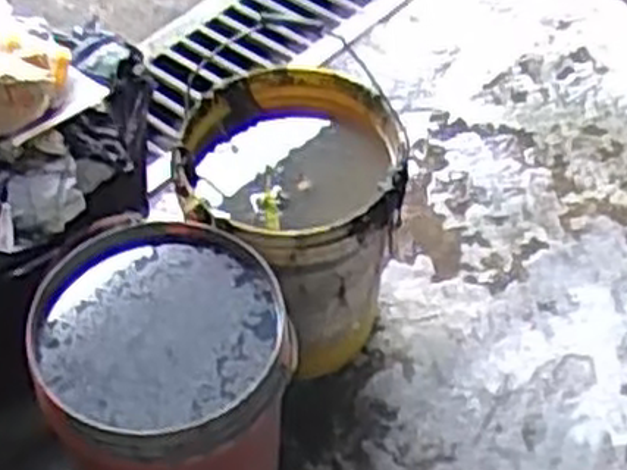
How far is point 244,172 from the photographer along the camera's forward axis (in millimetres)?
1659

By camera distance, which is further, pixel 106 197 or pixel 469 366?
pixel 469 366

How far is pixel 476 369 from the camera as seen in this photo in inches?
66.98

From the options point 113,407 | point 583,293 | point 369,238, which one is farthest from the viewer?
point 583,293

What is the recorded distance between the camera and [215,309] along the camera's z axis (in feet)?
4.414

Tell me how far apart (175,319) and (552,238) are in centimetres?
83.4

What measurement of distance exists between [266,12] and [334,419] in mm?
1138

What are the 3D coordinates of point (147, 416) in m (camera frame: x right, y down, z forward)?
(-0.189, 0.207, 1.225)

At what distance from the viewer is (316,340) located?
1.635 m

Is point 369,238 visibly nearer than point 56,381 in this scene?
No

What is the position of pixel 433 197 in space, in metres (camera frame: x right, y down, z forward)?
(0.223, -0.070, 1.985)

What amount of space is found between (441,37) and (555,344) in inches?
34.65

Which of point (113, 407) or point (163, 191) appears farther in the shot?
point (163, 191)

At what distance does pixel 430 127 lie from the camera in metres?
2.088

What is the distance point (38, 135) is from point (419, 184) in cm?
81.4

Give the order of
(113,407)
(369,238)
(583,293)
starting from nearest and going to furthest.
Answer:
(113,407) < (369,238) < (583,293)

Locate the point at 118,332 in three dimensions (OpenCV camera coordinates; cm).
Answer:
(-24.2, 12.1, 132.9)

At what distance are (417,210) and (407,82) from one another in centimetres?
36.2

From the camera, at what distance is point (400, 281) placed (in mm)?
1834

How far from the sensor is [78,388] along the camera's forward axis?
1256 millimetres

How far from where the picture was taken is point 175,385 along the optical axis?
49.50 inches

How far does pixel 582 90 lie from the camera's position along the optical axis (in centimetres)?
220.5

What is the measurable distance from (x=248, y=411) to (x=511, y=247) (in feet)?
2.617
